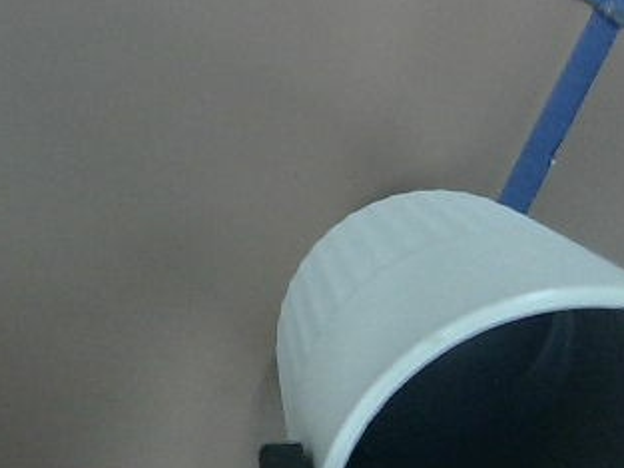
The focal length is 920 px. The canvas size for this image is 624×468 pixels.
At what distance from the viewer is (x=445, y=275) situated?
0.561 ft

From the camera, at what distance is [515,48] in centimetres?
26.8

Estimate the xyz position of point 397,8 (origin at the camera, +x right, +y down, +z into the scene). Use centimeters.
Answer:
(2.4, -6.4, 25.9)

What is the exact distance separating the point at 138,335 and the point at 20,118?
0.066 meters

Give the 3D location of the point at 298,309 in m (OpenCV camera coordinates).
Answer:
(-0.003, 0.018, 0.220)

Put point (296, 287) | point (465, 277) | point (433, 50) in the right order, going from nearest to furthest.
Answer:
1. point (465, 277)
2. point (296, 287)
3. point (433, 50)

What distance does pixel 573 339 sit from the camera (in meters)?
0.245

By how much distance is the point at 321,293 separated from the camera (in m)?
0.207

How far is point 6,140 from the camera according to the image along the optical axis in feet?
0.774

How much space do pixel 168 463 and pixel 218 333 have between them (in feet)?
0.123

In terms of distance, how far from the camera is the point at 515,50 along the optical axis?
268 millimetres

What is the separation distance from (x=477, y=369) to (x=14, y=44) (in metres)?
0.150

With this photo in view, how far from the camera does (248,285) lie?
0.255 metres

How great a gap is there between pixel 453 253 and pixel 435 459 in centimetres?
9.2

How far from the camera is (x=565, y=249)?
20.0cm

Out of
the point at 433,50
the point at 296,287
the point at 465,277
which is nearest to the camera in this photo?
the point at 465,277

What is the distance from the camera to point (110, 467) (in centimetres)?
25.0

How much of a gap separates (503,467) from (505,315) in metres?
0.114

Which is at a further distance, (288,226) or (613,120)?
(613,120)

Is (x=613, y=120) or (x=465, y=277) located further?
(x=613, y=120)

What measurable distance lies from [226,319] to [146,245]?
0.030 m

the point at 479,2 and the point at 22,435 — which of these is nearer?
the point at 22,435

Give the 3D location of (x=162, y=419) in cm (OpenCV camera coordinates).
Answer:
(-4.1, 5.0, 25.2)
